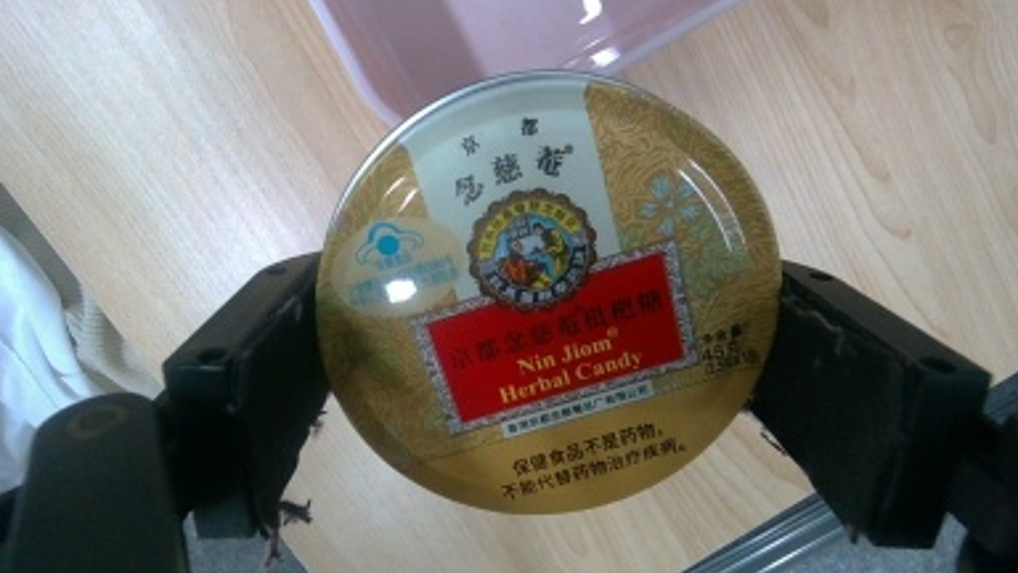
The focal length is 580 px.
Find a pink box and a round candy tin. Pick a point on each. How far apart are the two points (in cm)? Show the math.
Pink box: pixel (444, 17), depth ≈ 24.4 cm
Round candy tin: pixel (547, 285), depth ≈ 8.0 cm
Gap in the image plane ≈ 11.1 cm
Depth gap = 24.4 - 8.0 = 16.4 cm
Straight-line distance = √(gap in the image plane² + depth gap²) = √(11.1² + 16.4²) = 19.8 cm
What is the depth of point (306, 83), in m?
0.245
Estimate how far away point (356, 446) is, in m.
0.283
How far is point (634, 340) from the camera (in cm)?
8.3
